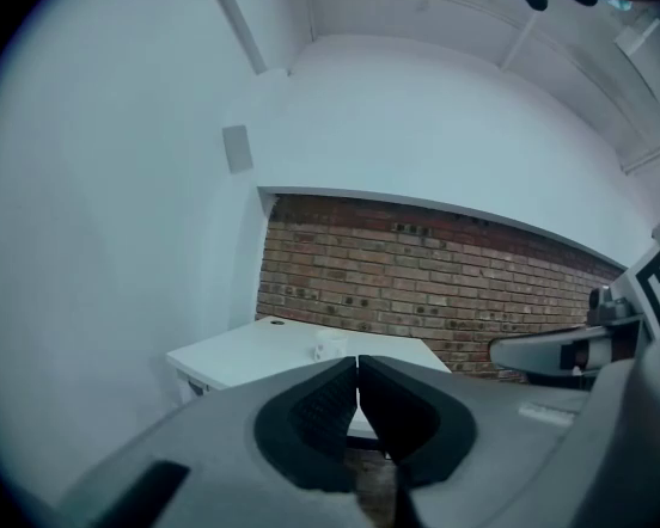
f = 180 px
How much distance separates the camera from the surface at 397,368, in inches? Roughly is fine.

Estimated at 3 inches.

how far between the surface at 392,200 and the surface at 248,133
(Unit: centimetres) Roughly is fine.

My estimate is 75 centimetres.

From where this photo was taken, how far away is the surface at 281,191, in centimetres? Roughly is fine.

About 90 centimetres from the camera.

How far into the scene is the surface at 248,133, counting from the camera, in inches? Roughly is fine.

It's 28 inches away.

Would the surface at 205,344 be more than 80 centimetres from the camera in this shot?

no

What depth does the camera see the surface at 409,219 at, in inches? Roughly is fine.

It's roughly 34 inches from the lens.

